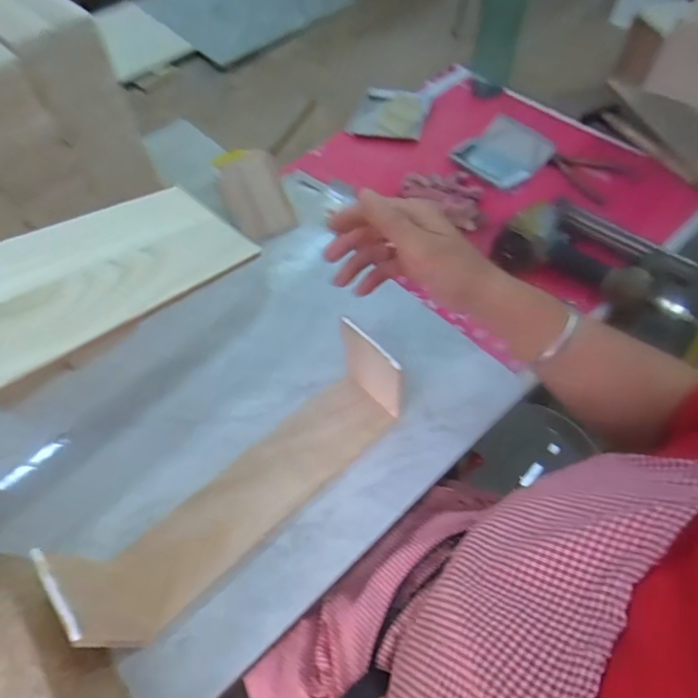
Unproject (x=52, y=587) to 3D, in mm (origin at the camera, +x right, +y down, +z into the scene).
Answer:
(-230, 185, 363)

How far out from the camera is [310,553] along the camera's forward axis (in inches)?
18.77

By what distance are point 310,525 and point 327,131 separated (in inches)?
30.07

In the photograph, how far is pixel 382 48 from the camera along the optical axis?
111.3 centimetres

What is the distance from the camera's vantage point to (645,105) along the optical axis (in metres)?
0.835

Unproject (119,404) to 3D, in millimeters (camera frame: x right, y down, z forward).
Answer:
(-275, 67, 563)

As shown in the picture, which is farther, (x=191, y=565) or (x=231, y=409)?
(x=231, y=409)

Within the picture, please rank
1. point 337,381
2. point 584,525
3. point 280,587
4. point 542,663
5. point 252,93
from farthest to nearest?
1. point 252,93
2. point 337,381
3. point 280,587
4. point 584,525
5. point 542,663

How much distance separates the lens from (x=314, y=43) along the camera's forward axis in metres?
1.050

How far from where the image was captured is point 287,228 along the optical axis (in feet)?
2.370

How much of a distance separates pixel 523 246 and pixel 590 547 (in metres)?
0.452

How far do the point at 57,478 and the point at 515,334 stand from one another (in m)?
0.514

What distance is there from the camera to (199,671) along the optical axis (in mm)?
431

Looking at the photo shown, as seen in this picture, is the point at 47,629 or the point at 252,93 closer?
the point at 47,629

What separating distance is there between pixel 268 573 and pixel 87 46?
60.0cm

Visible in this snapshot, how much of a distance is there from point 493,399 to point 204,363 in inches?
14.27

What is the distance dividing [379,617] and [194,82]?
3.648 ft

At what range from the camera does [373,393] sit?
55.6 centimetres

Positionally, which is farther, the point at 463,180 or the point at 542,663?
the point at 463,180

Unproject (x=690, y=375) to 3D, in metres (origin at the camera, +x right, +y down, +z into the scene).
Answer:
(0.275, 0.021, 0.377)

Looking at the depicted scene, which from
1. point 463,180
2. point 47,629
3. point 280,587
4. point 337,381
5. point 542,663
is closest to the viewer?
point 542,663

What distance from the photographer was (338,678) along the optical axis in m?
0.444

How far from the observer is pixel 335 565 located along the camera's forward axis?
1.542 feet
